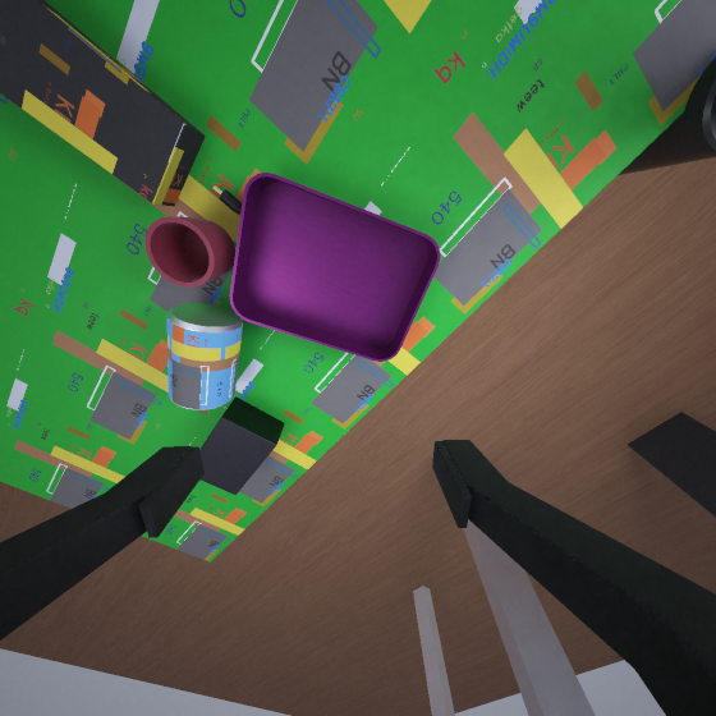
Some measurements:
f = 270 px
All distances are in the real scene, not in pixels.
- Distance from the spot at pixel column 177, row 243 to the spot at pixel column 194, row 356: 4.8 inches
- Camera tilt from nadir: 26°
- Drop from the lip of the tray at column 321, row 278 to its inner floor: 1.5 inches
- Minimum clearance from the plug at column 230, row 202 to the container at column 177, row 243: 0.9 inches
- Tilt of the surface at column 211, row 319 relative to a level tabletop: 90°
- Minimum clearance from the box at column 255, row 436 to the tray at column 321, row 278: 5.5 inches
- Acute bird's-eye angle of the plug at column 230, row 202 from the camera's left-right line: 41°
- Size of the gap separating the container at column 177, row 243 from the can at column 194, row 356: 1.2 inches
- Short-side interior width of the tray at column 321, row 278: 5.5 inches
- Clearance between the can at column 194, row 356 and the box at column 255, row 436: 0.9 inches
